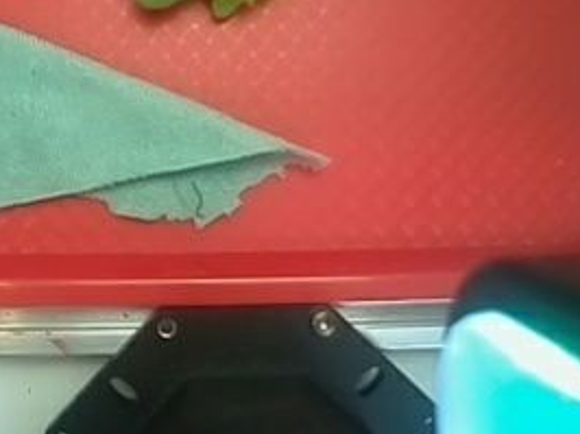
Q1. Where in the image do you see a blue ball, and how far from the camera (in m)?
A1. There isn't a blue ball in this view.

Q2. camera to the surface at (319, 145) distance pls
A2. 0.298 meters.

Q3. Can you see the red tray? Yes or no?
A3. Yes.

